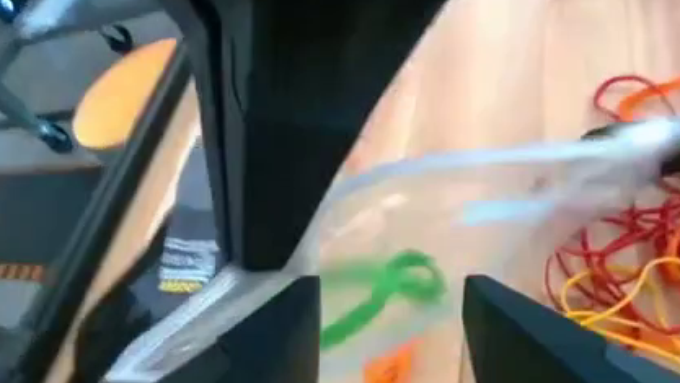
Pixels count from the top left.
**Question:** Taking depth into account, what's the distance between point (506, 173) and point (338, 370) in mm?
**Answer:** 149 millimeters

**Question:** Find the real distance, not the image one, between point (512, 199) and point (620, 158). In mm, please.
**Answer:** 59 millimeters

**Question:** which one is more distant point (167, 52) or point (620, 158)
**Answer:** Point (167, 52)

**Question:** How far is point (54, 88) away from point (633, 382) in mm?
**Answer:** 2821 millimeters

